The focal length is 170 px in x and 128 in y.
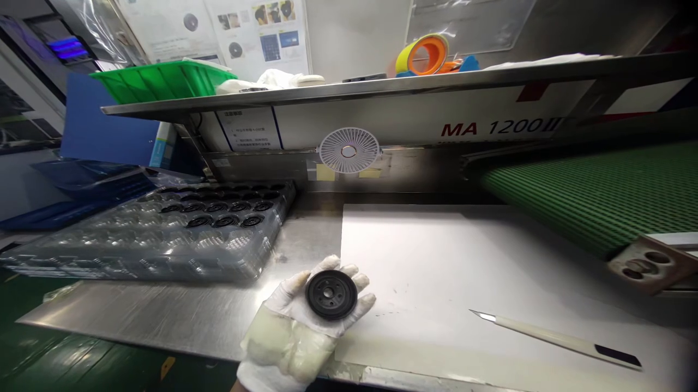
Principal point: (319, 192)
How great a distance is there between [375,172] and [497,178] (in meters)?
0.310

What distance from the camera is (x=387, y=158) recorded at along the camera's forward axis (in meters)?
0.562

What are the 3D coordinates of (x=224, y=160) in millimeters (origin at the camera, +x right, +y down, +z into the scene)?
(-368, -167, 663)

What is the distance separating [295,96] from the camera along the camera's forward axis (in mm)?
317

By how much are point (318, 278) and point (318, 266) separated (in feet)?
0.070

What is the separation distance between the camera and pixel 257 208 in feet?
1.651

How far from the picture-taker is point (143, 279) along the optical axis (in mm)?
374

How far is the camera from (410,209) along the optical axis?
1.792 ft

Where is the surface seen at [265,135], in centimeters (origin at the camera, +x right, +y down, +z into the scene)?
(-20.0, -28.7, 63.8)

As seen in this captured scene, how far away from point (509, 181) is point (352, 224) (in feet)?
1.133

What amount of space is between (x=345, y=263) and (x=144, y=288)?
1.383ft

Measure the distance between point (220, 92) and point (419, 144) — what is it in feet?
2.019

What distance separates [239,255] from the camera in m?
0.325

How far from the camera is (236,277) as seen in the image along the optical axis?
337 millimetres

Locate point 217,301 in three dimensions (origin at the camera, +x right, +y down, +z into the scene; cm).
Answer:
(-18.5, 26.1, 31.0)

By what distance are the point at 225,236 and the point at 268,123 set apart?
0.507m

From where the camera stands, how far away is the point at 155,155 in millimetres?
536

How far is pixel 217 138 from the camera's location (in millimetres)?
666
